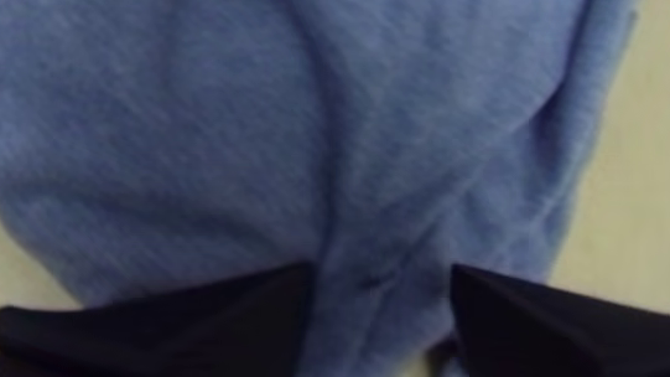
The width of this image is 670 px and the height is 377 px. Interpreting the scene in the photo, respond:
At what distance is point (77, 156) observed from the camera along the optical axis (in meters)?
0.084

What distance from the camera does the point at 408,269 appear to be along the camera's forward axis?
0.402 ft

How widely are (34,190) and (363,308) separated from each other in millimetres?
92

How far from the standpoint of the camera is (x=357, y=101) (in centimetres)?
10.7

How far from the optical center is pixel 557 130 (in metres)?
0.136

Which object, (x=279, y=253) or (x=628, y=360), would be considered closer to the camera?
(x=628, y=360)

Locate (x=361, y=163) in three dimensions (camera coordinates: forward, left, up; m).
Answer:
(0.110, -0.007, 0.007)

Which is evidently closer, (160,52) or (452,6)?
(160,52)

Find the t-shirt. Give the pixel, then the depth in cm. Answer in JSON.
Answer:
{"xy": [274, 68], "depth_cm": 10.1}

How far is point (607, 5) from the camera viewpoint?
0.133 meters

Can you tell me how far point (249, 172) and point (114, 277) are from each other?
0.137 ft

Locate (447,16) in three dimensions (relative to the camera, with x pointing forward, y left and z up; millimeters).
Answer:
(116, -33, 51)

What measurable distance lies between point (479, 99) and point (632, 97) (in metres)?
0.146

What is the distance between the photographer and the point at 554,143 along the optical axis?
5.38 inches

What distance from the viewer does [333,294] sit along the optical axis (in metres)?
0.114

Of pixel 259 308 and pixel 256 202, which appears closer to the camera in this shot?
pixel 259 308

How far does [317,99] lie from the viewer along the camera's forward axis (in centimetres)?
10.6

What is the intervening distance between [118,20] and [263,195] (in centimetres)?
5.5
